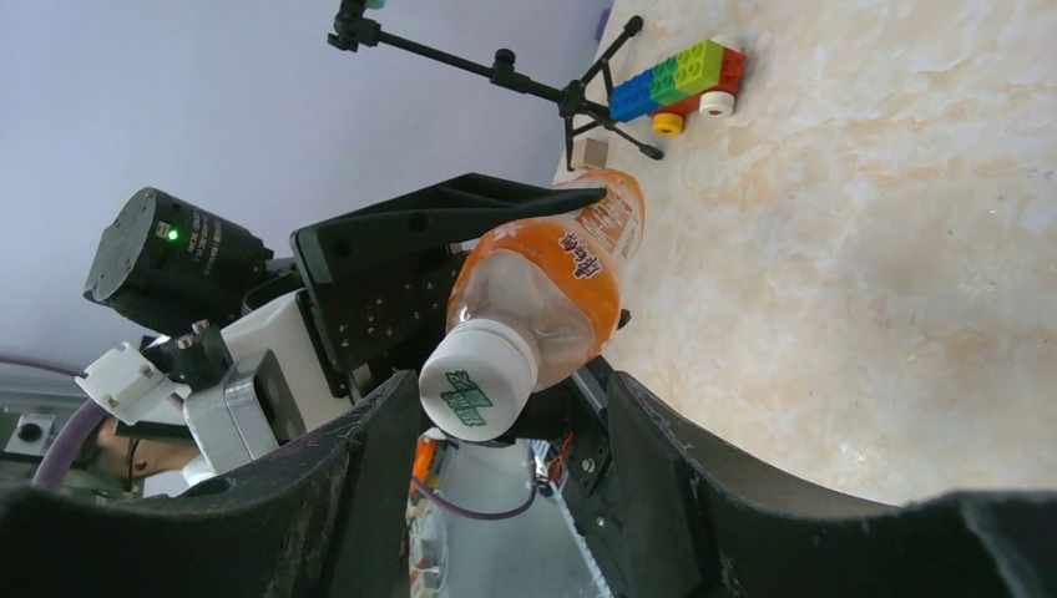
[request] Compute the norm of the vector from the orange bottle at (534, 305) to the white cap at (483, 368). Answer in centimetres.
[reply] Around 3.8 cm
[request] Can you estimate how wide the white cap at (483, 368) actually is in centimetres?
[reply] Around 2.8 cm
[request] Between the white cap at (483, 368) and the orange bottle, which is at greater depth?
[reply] The orange bottle
